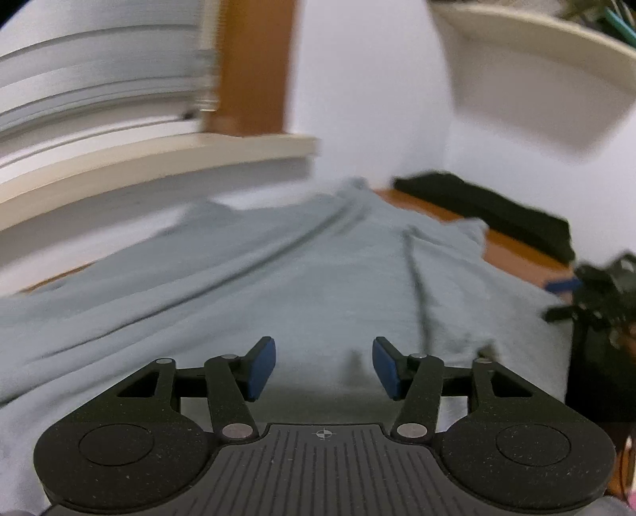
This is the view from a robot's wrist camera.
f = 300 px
1. Need depth of pixel 445,143 from the camera. In centimeters, please.
It's about 74.1 cm away.
2. I need the actual distance from pixel 73,332 to pixel 76,230, not the on-screen one. In centimeters, please.
roughly 16.2 cm
3. Pixel 204,97 is it farther from camera than pixel 76,230? Reply YES or NO.
YES
4. How far from pixel 445,143 is pixel 194,33? In centimeters, please.
About 70.0 cm apart.
5. Please determine how far apart pixel 260,231 and pixel 304,77 are. In centimeters, please.
Estimated: 23.6 cm.
6. Which one's further back, pixel 304,77 or pixel 73,332?
I'd go with pixel 304,77.
